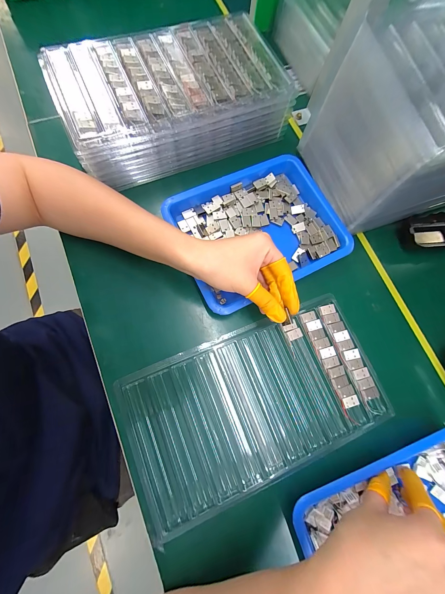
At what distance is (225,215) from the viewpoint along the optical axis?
0.322 metres

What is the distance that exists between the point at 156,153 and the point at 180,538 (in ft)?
1.448

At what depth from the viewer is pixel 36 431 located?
0.862 feet

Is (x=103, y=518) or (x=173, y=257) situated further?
(x=103, y=518)

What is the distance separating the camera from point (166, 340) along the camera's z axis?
290 millimetres

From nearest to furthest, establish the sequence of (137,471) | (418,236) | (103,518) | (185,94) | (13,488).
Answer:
1. (13,488)
2. (137,471)
3. (185,94)
4. (418,236)
5. (103,518)

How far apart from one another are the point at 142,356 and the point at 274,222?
0.251 metres

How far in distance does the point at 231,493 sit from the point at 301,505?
71mm

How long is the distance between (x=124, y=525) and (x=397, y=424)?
41.95 inches

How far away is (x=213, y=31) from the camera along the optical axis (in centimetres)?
31.8

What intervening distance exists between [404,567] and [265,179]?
1.339 feet

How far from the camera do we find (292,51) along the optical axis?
451 mm

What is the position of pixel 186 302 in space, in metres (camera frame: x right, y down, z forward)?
(-0.046, 0.008, 0.301)

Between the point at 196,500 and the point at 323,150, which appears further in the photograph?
the point at 323,150

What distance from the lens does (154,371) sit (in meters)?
0.270

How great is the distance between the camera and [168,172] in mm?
341

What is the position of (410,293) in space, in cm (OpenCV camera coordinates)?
(27.4, -0.6, 33.8)

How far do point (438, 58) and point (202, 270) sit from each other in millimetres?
564

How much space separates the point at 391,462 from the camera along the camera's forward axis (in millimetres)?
246

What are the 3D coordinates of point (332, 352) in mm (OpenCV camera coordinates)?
(136, 69, 287)

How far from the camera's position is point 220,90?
29.9 cm

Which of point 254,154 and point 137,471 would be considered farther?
point 254,154

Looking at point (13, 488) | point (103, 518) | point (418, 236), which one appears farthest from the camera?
point (103, 518)
